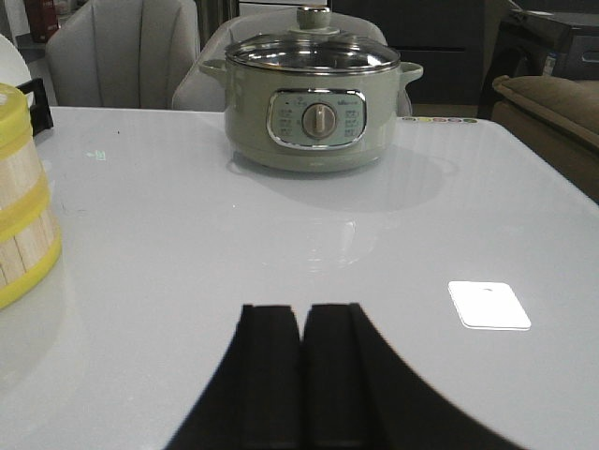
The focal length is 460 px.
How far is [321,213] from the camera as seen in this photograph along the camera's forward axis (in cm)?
53.0

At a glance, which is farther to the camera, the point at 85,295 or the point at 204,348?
the point at 85,295

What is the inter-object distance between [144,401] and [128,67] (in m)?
1.410

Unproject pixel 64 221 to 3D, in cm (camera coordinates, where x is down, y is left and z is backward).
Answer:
(0.8, 24.9, -49.7)

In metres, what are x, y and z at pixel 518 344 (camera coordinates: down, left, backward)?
(0.100, -0.170, -0.356)

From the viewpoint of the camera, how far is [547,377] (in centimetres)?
32.8

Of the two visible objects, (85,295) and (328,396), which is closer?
(328,396)

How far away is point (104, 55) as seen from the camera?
1.485 m

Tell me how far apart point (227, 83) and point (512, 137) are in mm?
498

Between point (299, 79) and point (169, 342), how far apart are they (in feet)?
1.096

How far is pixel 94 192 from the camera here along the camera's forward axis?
0.560 m

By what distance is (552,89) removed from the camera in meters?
1.425

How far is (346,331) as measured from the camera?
104 millimetres

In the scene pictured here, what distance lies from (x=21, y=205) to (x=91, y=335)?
123 mm

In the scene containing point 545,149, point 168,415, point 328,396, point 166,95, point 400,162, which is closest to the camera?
point 328,396

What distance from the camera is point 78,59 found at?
57.08 inches

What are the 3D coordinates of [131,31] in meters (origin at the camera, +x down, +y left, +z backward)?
(-0.578, 0.523, -1.474)

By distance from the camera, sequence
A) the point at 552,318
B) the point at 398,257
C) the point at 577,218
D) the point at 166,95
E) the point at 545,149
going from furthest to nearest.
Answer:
the point at 166,95
the point at 545,149
the point at 577,218
the point at 398,257
the point at 552,318

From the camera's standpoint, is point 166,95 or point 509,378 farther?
point 166,95

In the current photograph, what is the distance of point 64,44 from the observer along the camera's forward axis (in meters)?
1.416

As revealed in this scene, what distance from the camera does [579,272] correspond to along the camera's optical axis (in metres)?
0.444

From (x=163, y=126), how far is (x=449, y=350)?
1.999 ft
